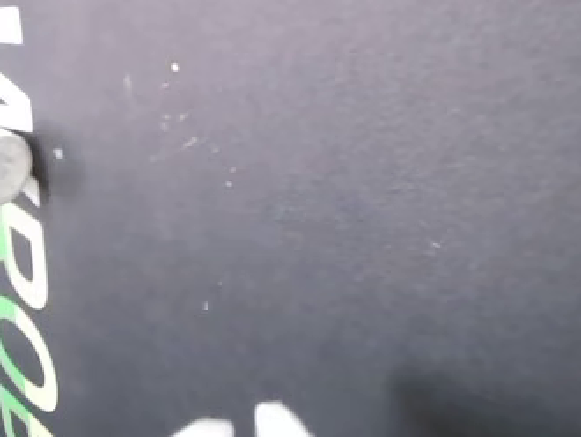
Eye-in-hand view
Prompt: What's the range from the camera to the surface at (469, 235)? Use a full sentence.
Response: Relative to the camera, the surface at (469, 235) sits at a depth of 0.085 metres.

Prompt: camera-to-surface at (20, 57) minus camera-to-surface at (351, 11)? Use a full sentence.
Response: The additional distance from the camera to the surface at (20, 57), beyond the surface at (351, 11), is 0.049 metres.

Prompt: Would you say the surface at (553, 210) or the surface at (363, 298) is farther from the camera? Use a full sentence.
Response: For the surface at (553, 210) versus the surface at (363, 298), the deeper object is the surface at (363, 298).

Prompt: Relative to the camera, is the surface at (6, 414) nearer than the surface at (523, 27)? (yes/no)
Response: No.

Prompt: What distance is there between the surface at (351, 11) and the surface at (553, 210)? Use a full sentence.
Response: The surface at (351, 11) and the surface at (553, 210) are 0.035 metres apart.

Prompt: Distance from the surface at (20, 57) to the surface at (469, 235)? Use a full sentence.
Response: From the surface at (469, 235) to the surface at (20, 57) it is 0.102 metres.

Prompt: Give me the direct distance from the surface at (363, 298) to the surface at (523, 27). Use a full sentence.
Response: The direct distance between the surface at (363, 298) and the surface at (523, 27) works out to 0.047 metres.

